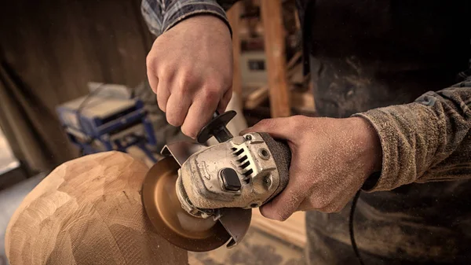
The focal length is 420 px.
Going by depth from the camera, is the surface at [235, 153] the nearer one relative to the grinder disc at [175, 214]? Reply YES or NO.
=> YES
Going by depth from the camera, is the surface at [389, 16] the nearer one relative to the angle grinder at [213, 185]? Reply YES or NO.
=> NO
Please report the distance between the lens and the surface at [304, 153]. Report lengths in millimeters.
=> ~381 mm
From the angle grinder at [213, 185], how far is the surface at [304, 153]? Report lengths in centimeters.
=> ~8.7 cm
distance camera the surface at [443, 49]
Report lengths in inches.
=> ~20.0 in
